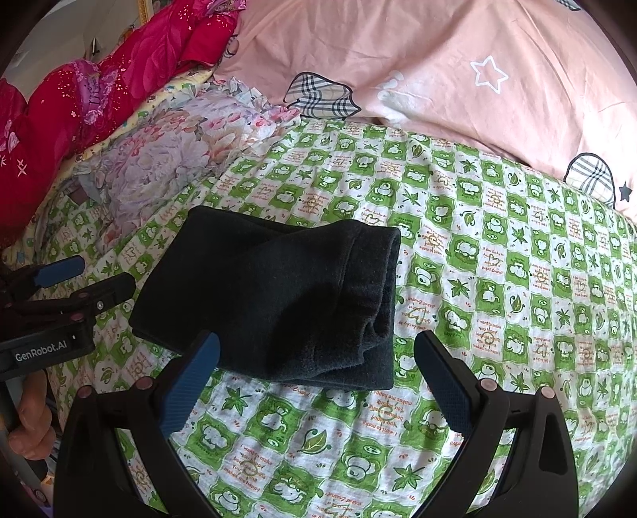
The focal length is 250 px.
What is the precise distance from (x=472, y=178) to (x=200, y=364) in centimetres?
37.0

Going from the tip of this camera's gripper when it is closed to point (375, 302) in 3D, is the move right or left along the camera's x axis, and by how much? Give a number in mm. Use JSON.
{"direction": "right", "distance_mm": 40}

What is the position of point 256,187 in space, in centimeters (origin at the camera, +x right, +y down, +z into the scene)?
(-9.0, -11.5, 35.2)

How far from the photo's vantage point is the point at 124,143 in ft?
1.126

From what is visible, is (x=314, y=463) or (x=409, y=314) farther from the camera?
(x=409, y=314)

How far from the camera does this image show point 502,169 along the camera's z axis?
273 millimetres

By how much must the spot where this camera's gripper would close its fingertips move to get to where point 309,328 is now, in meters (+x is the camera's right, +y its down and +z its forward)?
(-0.005, 0.008, 0.033)

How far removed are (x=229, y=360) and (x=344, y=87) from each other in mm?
452

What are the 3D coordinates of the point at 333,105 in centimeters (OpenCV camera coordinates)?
(3.2, -28.9, 38.4)

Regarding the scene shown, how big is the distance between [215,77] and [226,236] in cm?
53.6

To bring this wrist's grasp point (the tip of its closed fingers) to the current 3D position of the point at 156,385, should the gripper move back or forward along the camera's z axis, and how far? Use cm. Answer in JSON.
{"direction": "back", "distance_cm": 6.7}

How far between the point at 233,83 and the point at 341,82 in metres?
0.289

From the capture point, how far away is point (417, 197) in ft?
0.963

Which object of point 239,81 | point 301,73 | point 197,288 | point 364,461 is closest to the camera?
point 364,461

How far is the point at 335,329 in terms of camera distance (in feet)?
0.492

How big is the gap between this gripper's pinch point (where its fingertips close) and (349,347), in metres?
0.023

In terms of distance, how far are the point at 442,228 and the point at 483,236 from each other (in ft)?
0.186

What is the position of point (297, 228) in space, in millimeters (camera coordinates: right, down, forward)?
(-18, -34, 236)

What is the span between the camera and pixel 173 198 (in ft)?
1.221

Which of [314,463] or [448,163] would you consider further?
[448,163]

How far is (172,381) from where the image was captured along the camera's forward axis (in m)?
0.065

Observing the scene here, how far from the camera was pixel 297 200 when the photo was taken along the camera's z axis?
1.051 ft

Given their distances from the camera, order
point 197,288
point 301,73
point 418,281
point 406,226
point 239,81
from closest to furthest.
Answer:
point 197,288
point 418,281
point 406,226
point 301,73
point 239,81

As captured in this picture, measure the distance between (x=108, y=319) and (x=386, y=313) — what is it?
348mm

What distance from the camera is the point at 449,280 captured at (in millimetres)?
234

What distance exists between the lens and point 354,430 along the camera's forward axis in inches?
6.41
